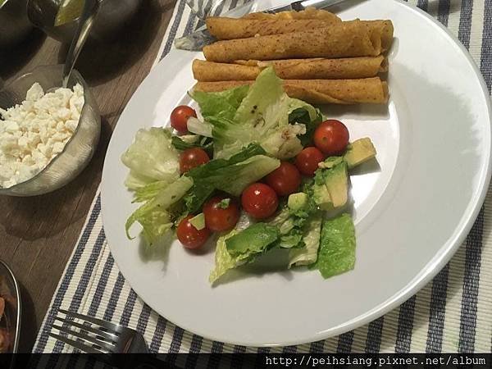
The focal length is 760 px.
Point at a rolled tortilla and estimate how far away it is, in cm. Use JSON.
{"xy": [291, 68], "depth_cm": 53.8}
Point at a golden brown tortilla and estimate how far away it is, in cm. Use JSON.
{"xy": [320, 90], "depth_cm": 52.6}
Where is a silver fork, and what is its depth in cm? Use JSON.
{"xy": [97, 334], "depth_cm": 48.6}
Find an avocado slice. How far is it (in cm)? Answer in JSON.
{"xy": [338, 184], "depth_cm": 47.6}
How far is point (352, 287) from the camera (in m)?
0.45
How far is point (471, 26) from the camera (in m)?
0.53
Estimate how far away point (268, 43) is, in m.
0.55
